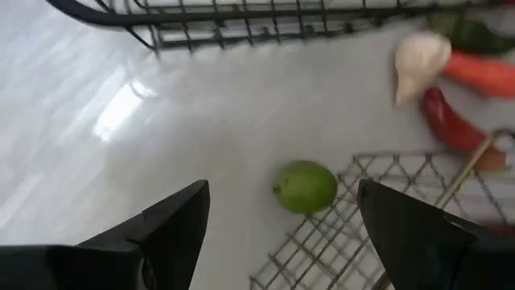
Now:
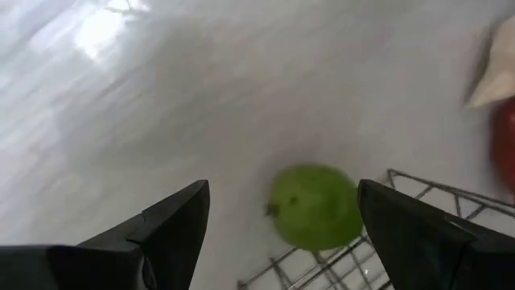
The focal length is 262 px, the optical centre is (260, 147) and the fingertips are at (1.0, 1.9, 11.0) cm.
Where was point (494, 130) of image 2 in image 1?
[425, 113]
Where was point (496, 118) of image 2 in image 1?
[422, 105]
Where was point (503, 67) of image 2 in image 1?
[402, 75]
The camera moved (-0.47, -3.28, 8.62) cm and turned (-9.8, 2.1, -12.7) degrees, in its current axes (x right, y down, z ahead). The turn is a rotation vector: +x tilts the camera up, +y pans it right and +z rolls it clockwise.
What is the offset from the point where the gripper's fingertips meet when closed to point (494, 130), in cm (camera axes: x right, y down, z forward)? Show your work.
Match in image 1: (425, 113)
Lens distortion: small
Corrected for the turn = (425, 113) rotated by (9.8, -2.1, 12.7) degrees = (424, 105)
Shift in x = 424 - 494 = -70 px
Pixels from centre = 424 - 260 = 164 px
Depth = (focal length * move right - pixels from centre * move ahead) / shift = (262 * (-0.47) - 164 * 8.62) / (-70) = (-123.14 - 1413.68) / (-70) = -1536.82 / (-70) = 22.0 cm
Right of the camera ~ 20.0 cm
Down from the camera ~ -1.4 cm
From the fingertips = (right, down, depth) - fingertips = (20.0, -1.4, 22.0) - (1.0, 1.9, 11.0) = (19.0, -3.3, 11.0) cm
Would closing now pinch that exact spot? no
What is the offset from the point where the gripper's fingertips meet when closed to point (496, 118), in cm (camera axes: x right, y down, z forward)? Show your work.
Match in image 1: (422, 105)
Lens distortion: small
Corrected for the turn = (422, 105) rotated by (9.8, -2.1, 12.7) degrees = (424, 96)
Shift in x = 424 - 496 = -72 px
Pixels from centre = 424 - 260 = 164 px
Depth = (focal length * move right - pixels from centre * move ahead) / shift = (262 * (-0.47) - 164 * 8.62) / (-72) = (-123.14 - 1413.68) / (-72) = -1536.82 / (-72) = 21.3 cm
Right of the camera ~ 19.5 cm
Down from the camera ~ -2.4 cm
From the fingertips = (right, down, depth) - fingertips = (19.5, -2.4, 21.3) - (1.0, 1.9, 11.0) = (18.5, -4.3, 10.3) cm
Would closing now pinch that exact spot? no
